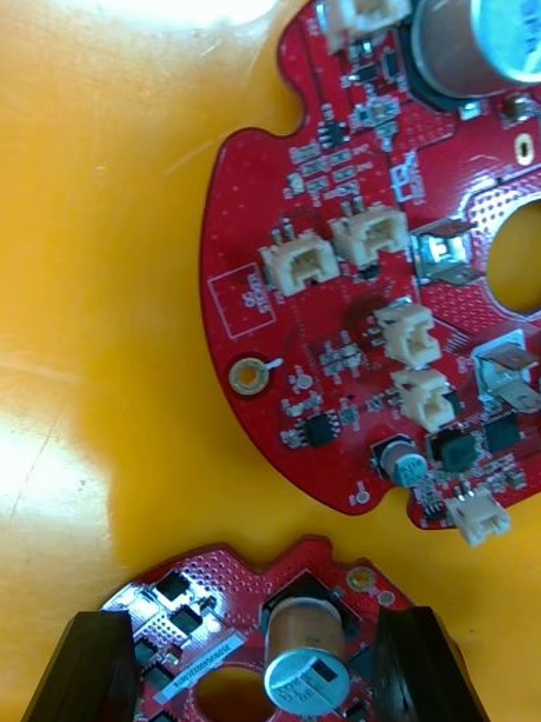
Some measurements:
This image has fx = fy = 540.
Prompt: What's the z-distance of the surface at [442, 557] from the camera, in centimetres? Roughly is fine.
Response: about 12 centimetres

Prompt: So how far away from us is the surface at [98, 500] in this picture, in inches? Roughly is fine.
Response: about 4 inches

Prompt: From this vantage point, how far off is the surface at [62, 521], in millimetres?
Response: about 109 millimetres

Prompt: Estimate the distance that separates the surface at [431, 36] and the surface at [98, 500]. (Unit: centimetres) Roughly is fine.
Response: about 10 centimetres

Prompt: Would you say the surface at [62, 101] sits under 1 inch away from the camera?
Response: no

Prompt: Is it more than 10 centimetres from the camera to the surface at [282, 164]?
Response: no

